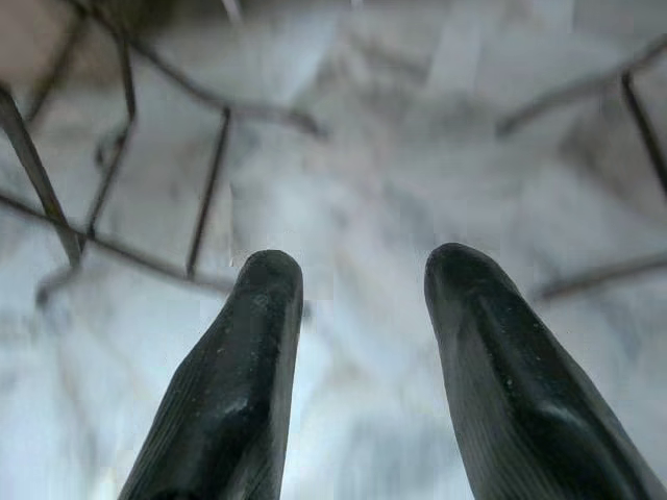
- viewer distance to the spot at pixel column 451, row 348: 8.5cm
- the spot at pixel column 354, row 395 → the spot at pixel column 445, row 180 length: 46.5cm
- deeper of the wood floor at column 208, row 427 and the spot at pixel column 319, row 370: wood floor not found
